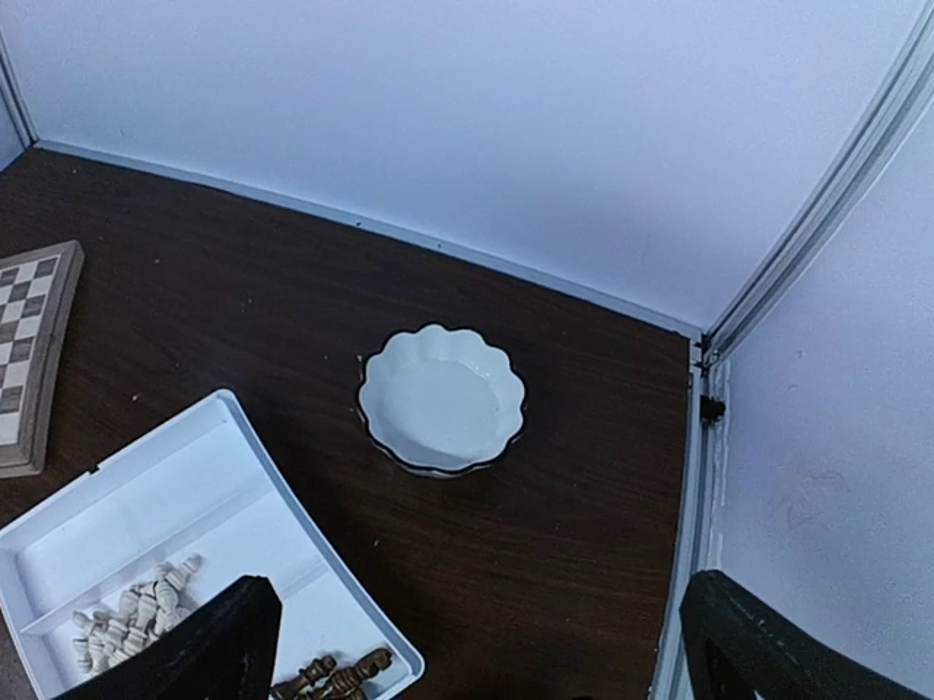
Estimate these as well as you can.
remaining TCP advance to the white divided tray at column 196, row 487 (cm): 21.3
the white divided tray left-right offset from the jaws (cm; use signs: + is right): -23.2
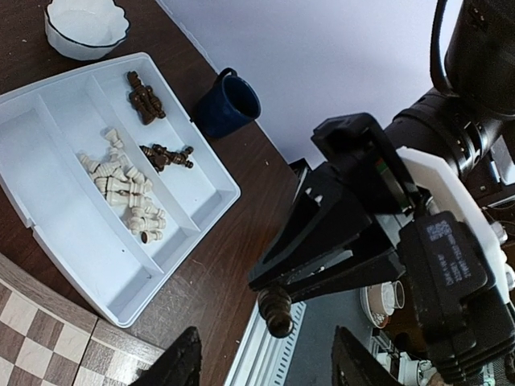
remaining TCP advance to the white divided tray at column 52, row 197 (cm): 14.9
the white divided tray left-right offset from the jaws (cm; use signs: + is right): -23.4
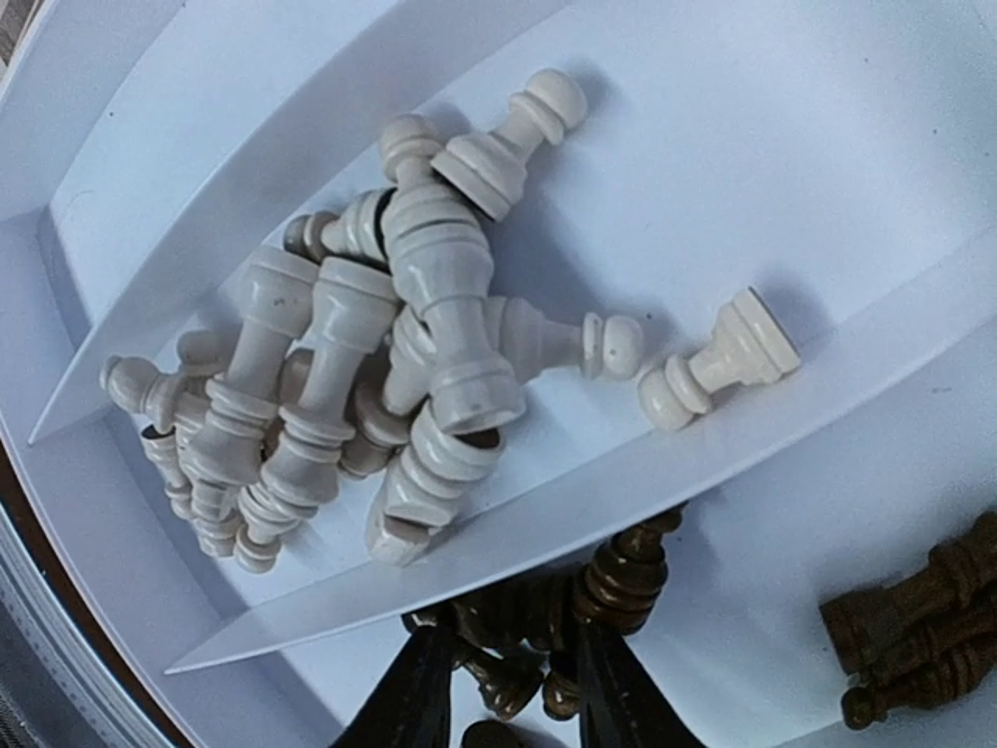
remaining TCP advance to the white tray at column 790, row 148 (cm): 2.6
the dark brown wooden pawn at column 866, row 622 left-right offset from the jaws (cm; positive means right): 7.1
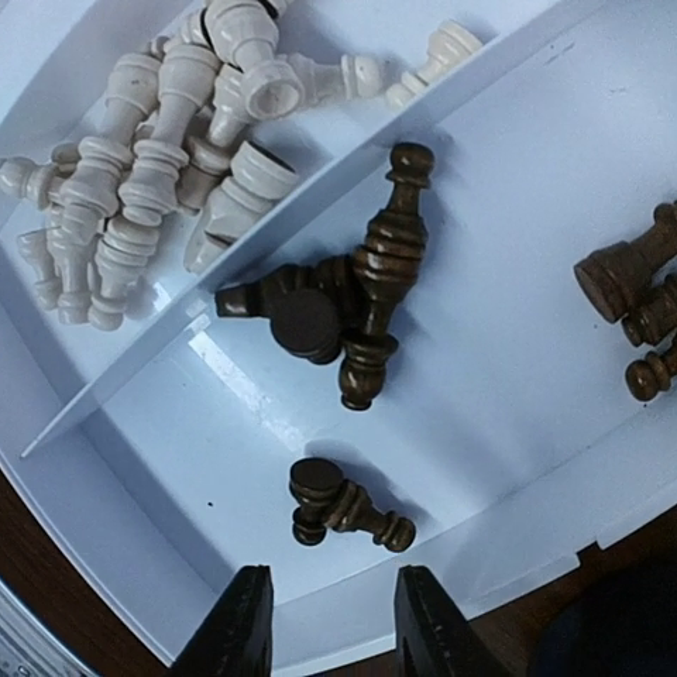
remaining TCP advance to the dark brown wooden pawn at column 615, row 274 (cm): 3.3
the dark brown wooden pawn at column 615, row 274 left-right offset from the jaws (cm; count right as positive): 6.6
